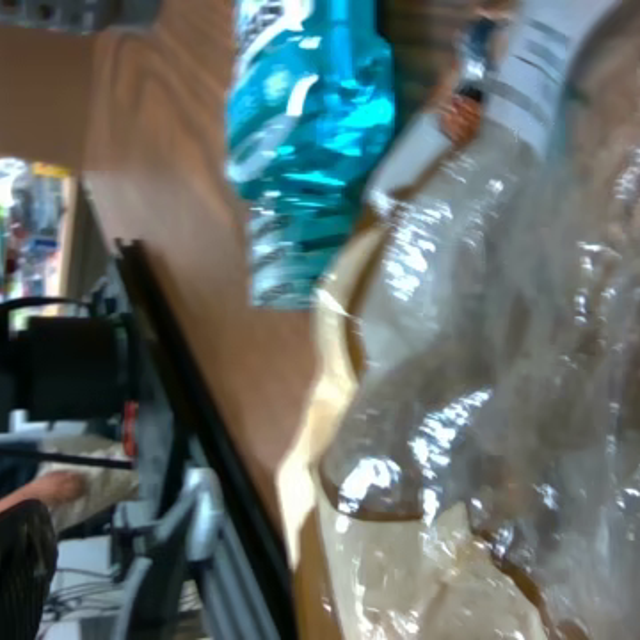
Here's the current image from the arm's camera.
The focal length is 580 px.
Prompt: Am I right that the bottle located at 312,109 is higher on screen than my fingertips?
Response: Yes.

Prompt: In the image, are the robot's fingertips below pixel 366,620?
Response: No.

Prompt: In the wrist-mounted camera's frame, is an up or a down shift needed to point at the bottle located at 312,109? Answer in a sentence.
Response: To face the bottle located at 312,109 head-on, the arm should shift in its camera frame up.

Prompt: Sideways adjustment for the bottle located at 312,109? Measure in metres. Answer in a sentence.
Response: Centering the tool tip on the bottle located at 312,109 calls for a sideways translation of 0.006 meters to the left.

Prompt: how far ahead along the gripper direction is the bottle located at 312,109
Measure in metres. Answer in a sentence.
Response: The forward distance from the fingertips along the gripper's pointing direction to the bottle located at 312,109 is 0.103 meters.

